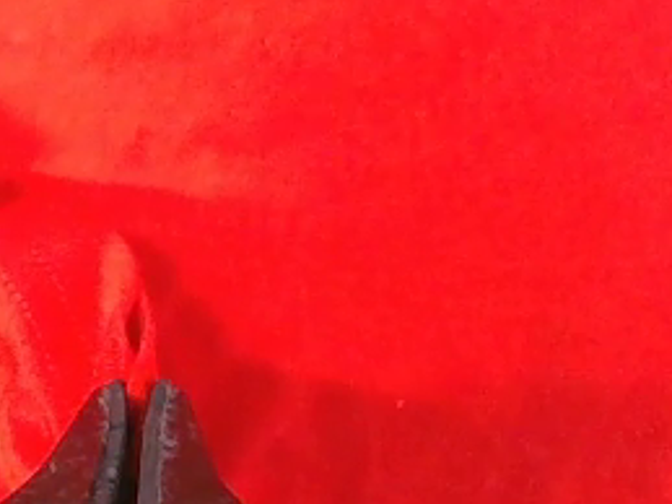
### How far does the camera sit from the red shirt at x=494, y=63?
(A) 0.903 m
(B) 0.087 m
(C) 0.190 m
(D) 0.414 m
(C) 0.190 m

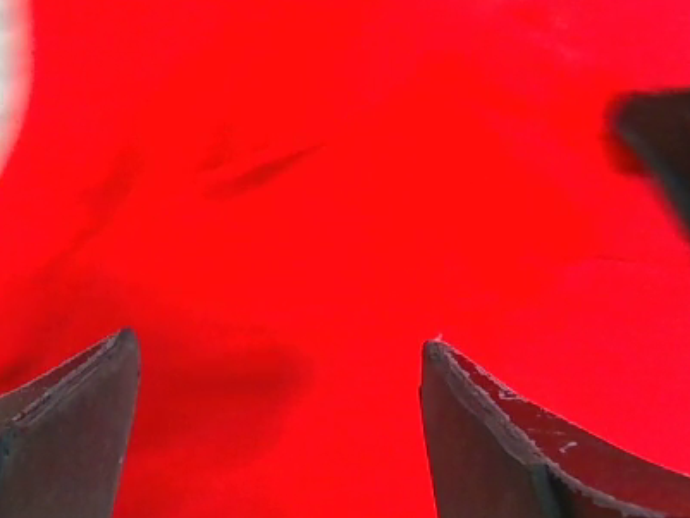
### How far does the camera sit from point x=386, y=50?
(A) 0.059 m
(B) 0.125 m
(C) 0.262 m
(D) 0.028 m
(C) 0.262 m

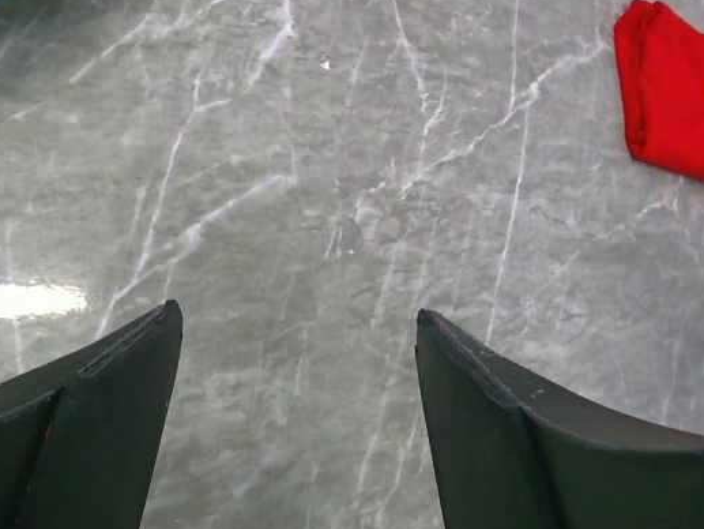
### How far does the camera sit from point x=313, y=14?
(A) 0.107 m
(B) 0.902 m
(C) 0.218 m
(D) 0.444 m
(D) 0.444 m

